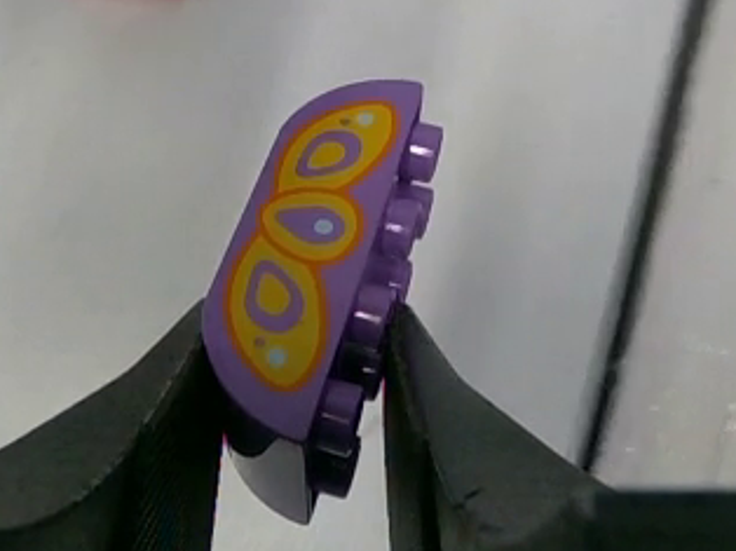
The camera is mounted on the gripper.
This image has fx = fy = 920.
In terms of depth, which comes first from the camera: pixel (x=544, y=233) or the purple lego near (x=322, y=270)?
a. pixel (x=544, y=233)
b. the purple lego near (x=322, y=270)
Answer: b. the purple lego near (x=322, y=270)
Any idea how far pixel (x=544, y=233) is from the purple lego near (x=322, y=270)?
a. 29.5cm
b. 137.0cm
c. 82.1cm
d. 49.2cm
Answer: a. 29.5cm
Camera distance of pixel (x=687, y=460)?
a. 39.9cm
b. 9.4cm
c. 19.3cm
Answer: a. 39.9cm
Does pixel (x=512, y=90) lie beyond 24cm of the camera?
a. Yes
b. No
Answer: a. Yes
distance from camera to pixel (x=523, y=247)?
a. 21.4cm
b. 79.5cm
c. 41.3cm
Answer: c. 41.3cm
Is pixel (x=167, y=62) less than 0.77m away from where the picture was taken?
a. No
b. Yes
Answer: b. Yes
